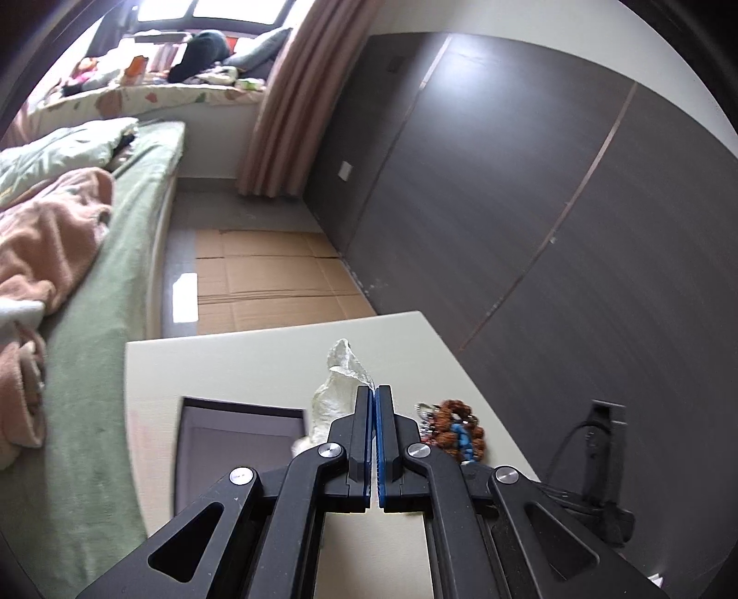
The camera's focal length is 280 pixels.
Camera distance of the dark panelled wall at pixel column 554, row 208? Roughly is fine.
53 cm
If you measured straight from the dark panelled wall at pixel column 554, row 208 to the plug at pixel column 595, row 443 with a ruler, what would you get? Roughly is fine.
58 cm
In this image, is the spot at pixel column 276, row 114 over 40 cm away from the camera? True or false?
True
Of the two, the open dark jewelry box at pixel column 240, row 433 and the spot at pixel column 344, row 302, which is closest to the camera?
The open dark jewelry box at pixel column 240, row 433
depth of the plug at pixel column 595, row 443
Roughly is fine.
15 cm
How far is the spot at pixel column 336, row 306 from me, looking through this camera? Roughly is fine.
107 cm
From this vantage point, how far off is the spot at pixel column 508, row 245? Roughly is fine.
65 cm
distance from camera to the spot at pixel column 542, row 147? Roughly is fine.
52 cm
